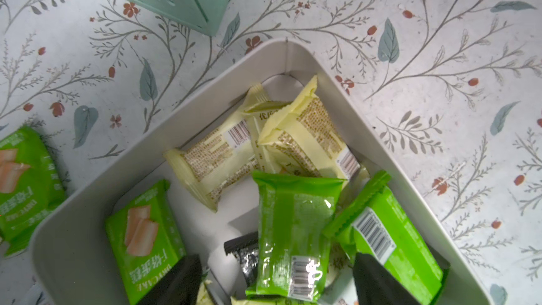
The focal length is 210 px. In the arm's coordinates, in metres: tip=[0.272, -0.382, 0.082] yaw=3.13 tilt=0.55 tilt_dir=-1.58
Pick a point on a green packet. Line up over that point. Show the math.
Green packet: pixel (293, 218)
Spot straight below the gripper: (274, 240)
Error right in the image ≈ 0.012 m
Error up in the image ≈ 0.012 m
Image right, in the arm's axes = (cos(yaw), sin(yaw)) = (cos(3.13), sin(3.13)) = (-1.000, 0.012)
Image up, in the arm's axes = (-sin(yaw), cos(yaw)) = (-0.012, -1.000)
Move = error right × image right + error up × image up = 0.012 × (-1.000, 0.012) + 0.012 × (-0.012, -1.000) = (-0.012, -0.012) m
Goal = tip + move = (0.272, -0.382) + (-0.012, -0.012) = (0.260, -0.394) m
Length of the move = √((-0.012)² + (-0.012)²) = 0.017 m
Lined up before moving (within 0.02 m)? 0.017 < 0.02, so yes
